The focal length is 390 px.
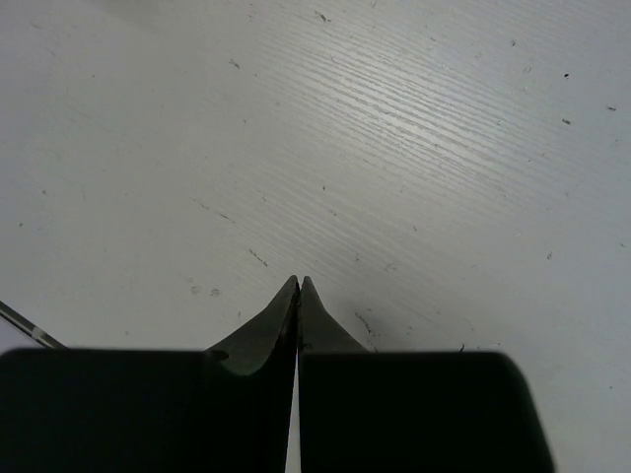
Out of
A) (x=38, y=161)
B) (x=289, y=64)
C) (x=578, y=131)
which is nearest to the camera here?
(x=578, y=131)

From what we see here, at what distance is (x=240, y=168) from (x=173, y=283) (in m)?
0.094

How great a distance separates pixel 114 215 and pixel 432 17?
245mm

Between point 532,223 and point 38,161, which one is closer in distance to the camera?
point 532,223

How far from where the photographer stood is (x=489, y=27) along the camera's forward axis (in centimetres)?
21.1

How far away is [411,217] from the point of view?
0.756ft

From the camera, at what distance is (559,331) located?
21.7 centimetres

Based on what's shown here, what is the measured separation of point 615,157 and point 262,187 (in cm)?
20.0

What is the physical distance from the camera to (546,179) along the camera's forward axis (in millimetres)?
212

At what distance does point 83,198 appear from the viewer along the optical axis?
0.927ft

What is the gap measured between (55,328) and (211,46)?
24.4 cm

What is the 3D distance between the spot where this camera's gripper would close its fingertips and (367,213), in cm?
10.0

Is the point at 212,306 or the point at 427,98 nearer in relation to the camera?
the point at 427,98

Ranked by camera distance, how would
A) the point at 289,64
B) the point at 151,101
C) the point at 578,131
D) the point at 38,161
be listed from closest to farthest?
1. the point at 578,131
2. the point at 289,64
3. the point at 151,101
4. the point at 38,161

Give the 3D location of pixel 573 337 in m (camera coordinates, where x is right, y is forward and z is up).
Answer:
(0.146, 0.216, -0.054)

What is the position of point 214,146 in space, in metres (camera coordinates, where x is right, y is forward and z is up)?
(-0.067, 0.255, 0.064)

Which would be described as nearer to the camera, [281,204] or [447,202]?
[447,202]

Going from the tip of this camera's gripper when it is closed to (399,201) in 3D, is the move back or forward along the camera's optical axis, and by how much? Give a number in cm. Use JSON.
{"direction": "forward", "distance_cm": 8.2}

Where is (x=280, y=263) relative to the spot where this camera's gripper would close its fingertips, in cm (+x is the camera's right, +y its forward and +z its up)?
(-1.7, 10.3, 0.3)

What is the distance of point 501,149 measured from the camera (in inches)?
8.48

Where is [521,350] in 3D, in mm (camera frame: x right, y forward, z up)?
(120, 223, -63)

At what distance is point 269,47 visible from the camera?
240 millimetres

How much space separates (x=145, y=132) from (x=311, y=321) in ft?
0.738

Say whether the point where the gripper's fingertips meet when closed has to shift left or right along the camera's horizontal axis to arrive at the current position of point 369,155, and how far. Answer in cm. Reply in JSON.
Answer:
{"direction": "right", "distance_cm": 3.8}

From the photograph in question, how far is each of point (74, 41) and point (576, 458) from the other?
1.387ft

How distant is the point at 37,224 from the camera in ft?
0.966

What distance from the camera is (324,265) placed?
24.5 cm
